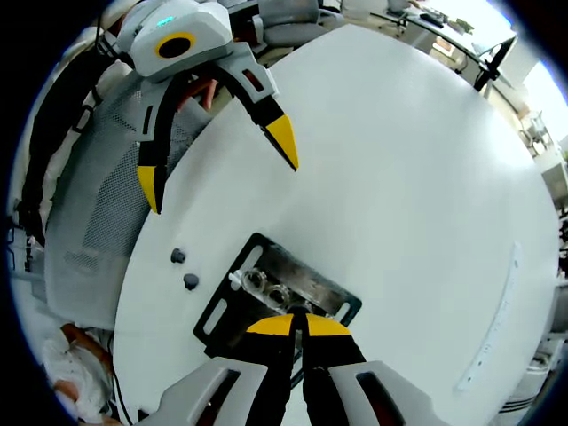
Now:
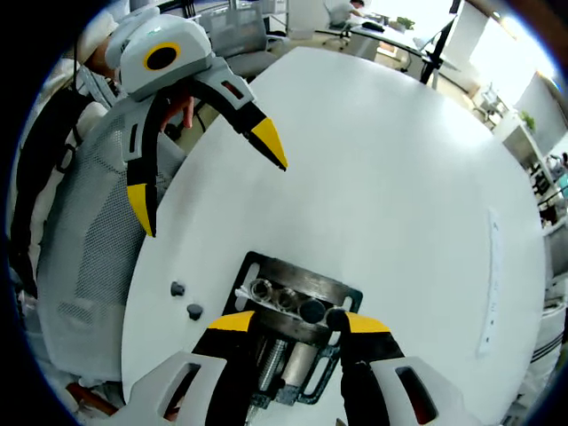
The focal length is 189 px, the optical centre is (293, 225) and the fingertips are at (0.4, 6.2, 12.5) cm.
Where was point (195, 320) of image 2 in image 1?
[190, 290]
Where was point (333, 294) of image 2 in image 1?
[328, 301]
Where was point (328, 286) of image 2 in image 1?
[325, 292]
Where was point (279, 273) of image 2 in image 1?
[278, 266]
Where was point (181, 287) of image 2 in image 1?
[182, 255]
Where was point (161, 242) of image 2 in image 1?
[170, 208]
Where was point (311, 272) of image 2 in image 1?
[312, 272]
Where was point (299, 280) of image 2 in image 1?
[297, 279]
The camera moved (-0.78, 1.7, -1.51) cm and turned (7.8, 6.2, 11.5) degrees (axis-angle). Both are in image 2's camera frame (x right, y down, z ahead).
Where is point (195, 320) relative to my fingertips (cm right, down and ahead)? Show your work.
Match in image 1: (190, 290)
Lens distortion: too large to triangulate
Estimated depth ≈ 17.7 cm
Right of the camera ≈ -11.4 cm
Down from the camera ≈ 11.1 cm
Offset = (right, down, depth) − fingertips = (-11.4, 11.1, 17.7) − (0.4, 6.2, 12.5) = (-11.8, 4.9, 5.2) cm
Between the fingers? no
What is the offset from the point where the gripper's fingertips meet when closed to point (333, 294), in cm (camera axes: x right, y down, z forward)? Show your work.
Match in image 1: (328, 301)
Lens distortion: small
With the camera's turn undone = (328, 301) rotated by (-7.8, -6.2, -11.5) degrees = (327, 324)
Disparity in y = 324 − 294 = 30 px
Pixels from centre = 324 − 225 = 99 px
Depth = (focal length × move down − pixels from centre × move ahead) ÷ disparity = (189 × 1.7 − 99 × (-1.51)) ÷ 30 = (321.3 − (-149.49)) ÷ 30 = 470.79 ÷ 30 = 15.7 cm
Right of the camera ≈ 3.5 cm
Down from the camera ≈ 6.1 cm
Offset = (right, down, depth) − fingertips = (3.5, 6.1, 15.7) − (0.4, 6.2, 12.5) = (3.1, -0.1, 3.2) cm
Between the fingers? no
